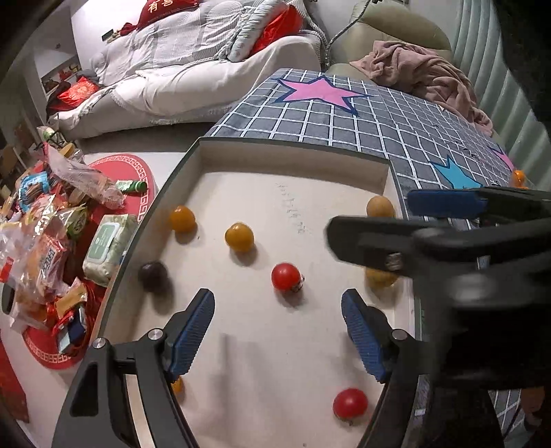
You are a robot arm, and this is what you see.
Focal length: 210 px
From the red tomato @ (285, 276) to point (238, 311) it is 0.042 m.
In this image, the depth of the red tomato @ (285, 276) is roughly 0.139 m.
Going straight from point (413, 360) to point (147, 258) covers 0.185 m.
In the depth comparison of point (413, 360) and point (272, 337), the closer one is point (413, 360).
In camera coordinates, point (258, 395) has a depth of 0.111 m.
